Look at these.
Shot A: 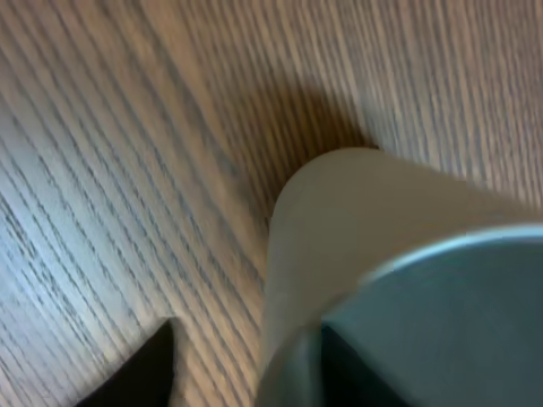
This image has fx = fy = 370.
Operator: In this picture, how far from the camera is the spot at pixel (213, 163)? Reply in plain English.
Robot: About 5.3 in from the camera.
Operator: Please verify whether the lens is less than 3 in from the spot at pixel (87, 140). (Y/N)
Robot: N
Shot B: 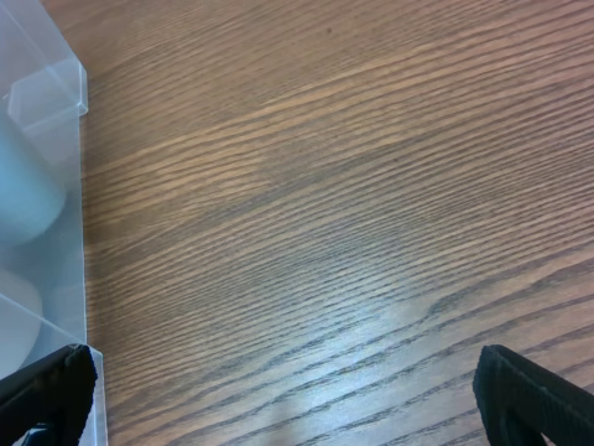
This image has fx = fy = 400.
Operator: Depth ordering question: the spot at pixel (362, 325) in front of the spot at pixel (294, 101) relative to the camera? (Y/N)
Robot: Y
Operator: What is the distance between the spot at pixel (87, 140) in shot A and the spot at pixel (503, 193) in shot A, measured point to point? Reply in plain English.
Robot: 6.4 in or so.
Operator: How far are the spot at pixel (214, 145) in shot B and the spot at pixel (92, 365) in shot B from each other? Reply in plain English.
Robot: It's about 7.5 in.
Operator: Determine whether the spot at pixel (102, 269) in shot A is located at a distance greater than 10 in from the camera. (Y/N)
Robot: N
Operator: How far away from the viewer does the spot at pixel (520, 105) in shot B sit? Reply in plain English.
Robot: It's 9.0 in away.
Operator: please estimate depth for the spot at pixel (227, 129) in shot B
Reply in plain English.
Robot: It's about 10.6 in away.
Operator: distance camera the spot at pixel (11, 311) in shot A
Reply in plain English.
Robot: About 5.4 in from the camera.
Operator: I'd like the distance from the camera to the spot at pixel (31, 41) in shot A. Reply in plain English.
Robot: Maybe 4.5 in.
